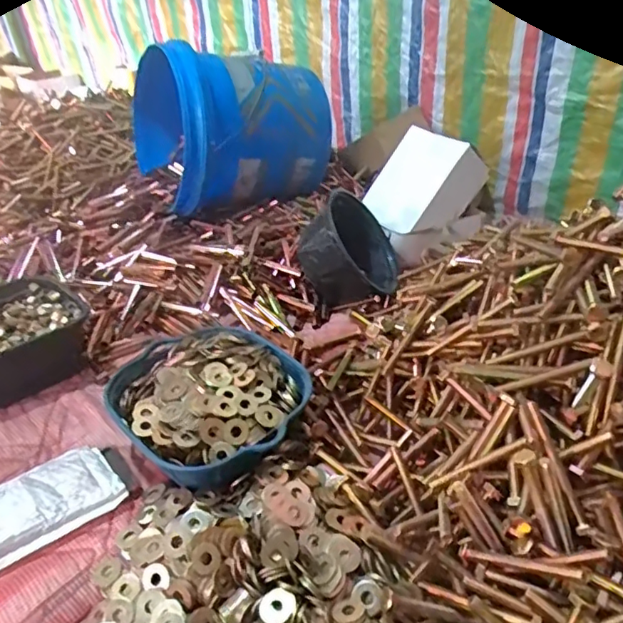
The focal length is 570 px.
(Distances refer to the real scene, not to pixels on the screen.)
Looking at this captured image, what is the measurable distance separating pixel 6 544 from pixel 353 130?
1.08 m

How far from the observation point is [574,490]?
0.46 m

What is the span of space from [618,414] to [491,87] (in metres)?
0.72

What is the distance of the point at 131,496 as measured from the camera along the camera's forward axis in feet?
1.78

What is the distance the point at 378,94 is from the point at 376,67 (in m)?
0.06

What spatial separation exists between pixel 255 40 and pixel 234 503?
1.23m

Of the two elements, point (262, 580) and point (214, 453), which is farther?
point (214, 453)

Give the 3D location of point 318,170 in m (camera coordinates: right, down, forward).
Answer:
(0.013, -0.255, 1.026)

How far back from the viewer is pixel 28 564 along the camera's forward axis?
491 mm

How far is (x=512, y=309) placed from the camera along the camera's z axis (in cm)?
56.3

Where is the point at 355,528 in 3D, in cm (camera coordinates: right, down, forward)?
(3.9, 19.3, 50.6)

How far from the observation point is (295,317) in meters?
0.81

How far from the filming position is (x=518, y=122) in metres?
1.00

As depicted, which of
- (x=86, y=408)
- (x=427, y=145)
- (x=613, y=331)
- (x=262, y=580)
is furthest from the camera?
(x=427, y=145)

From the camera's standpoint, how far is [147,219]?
949 mm

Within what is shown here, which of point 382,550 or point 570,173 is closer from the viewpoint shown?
point 382,550

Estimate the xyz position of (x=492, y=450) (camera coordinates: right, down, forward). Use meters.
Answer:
(0.155, 0.119, 0.490)

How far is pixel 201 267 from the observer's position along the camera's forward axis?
845mm

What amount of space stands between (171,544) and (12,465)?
214 millimetres

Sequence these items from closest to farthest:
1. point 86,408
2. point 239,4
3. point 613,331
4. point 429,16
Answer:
point 613,331 → point 86,408 → point 429,16 → point 239,4

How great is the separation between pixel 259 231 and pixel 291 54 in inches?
26.61

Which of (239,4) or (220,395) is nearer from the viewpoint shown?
(220,395)

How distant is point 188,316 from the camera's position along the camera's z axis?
0.80 m
